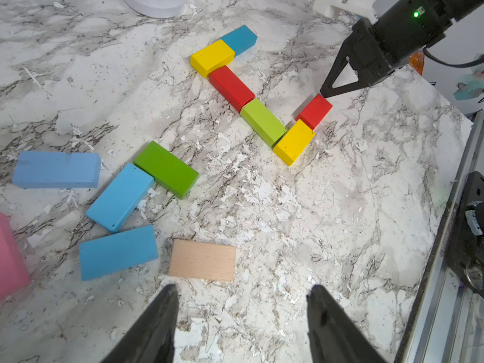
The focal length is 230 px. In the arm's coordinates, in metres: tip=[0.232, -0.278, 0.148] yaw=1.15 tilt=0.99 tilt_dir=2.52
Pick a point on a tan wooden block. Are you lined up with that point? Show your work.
Tan wooden block: at (202, 259)
Going straight down, the gripper lands at: (199, 293)
Offset right in the image ≈ -0.002 m
Offset up in the image ≈ 0.026 m
Image right, in the arm's axes = (cos(yaw), sin(yaw)) = (cos(1.15), sin(1.15)) = (0.408, 0.913)
Image up, in the arm's axes = (-sin(yaw), cos(yaw)) = (-0.913, 0.408)
Move = offset right × image right + offset up × image up = -0.002 × (0.408, 0.913) + 0.026 × (-0.913, 0.408) = (-0.025, 0.009) m
New position = tip + move = (0.232, -0.278) + (-0.025, 0.009) = (0.207, -0.269) m
Length of the move = √((-0.025)² + 0.009²) = 0.027 m
Lined up (within 0.02 m)? 0.027 ≥ 0.02, so no
